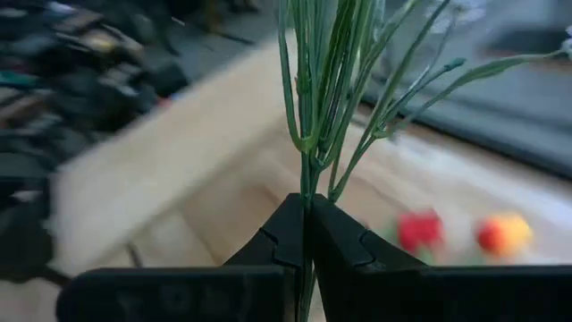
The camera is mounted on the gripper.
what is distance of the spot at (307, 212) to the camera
The spot at (307, 212) sits about 3.7in away.
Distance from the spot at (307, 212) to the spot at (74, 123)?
approx 17.5in
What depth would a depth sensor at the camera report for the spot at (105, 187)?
Around 12.2in.
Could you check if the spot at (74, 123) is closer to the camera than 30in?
Yep.
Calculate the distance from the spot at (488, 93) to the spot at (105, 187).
My estimate is 21.3in.
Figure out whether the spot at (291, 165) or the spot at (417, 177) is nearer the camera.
Should be the spot at (417, 177).
